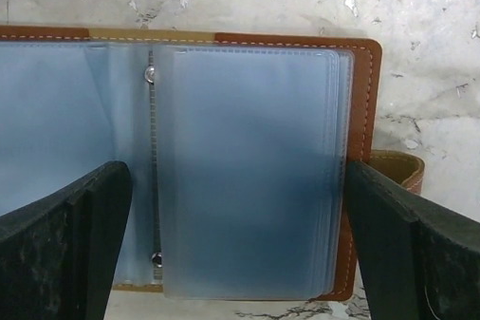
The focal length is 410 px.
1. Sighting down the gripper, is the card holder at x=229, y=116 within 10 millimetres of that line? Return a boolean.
False
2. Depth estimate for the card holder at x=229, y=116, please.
135 millimetres from the camera.
